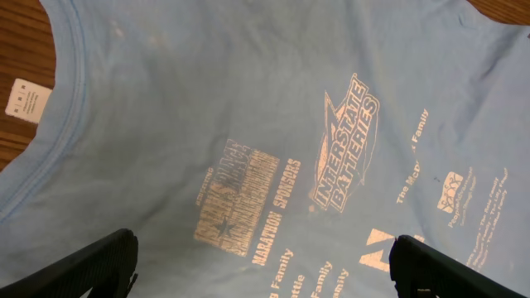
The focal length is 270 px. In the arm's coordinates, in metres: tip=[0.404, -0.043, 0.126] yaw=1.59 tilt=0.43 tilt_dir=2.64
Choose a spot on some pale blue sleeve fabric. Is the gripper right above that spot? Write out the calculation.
Pale blue sleeve fabric: pixel (188, 74)
Where the gripper would land: (228, 177)
Gap right in the picture ~ -0.031 m
Gap up in the picture ~ 0.083 m
Picture right, in the arm's axes = (cos(yaw), sin(yaw)) = (cos(1.59), sin(1.59)) = (-0.019, 1.000)
Picture up, in the arm's axes = (-sin(yaw), cos(yaw)) = (-1.000, -0.019)
Move = gap right * picture right + gap up * picture up = -0.031 * (-0.019, 1.000) + 0.083 * (-1.000, -0.019) = (-0.082, -0.033) m
Target = tip + move = (0.404, -0.043) + (-0.082, -0.033) = (0.322, -0.076) m
Distance to move = sqrt((-0.082)**2 + (-0.033)**2) = 0.088 m
Lined up (within 0.02 m)? 0.088 >= 0.02, so no
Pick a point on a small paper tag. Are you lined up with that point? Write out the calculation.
Small paper tag: pixel (30, 94)
Where the gripper would land: (228, 177)
Gap right in the picture ~ -0.140 m
Gap up in the picture ~ 0.064 m
Picture right, in the arm's axes = (cos(yaw), sin(yaw)) = (cos(1.59), sin(1.59)) = (-0.019, 1.000)
Picture up, in the arm's axes = (-sin(yaw), cos(yaw)) = (-1.000, -0.019)
Move = gap right * picture right + gap up * picture up = -0.140 * (-0.019, 1.000) + 0.064 * (-1.000, -0.019) = (-0.061, -0.141) m
Target = tip + move = (0.404, -0.043) + (-0.061, -0.141) = (0.343, -0.184) m
Distance to move = sqrt((-0.061)**2 + (-0.141)**2) = 0.154 m
Lined up (within 0.02 m)? 0.154 >= 0.02, so no
